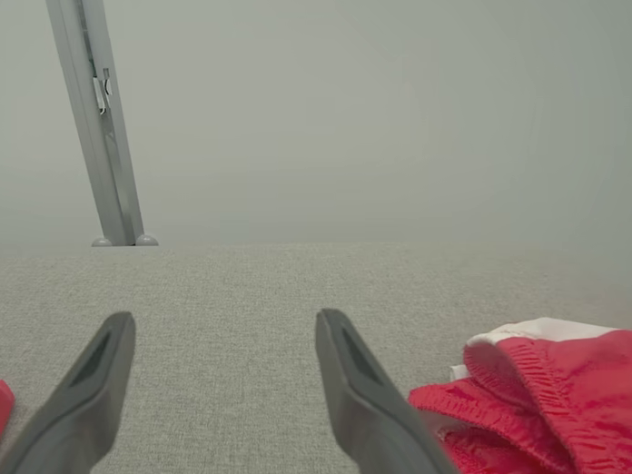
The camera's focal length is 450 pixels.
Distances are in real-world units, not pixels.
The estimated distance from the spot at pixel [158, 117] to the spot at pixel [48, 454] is 66cm.
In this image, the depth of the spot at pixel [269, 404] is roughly 24cm.
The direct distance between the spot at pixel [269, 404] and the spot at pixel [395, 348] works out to 10cm.
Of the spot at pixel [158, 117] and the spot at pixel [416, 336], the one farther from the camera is the spot at pixel [158, 117].
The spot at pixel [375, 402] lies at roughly 8cm from the camera.
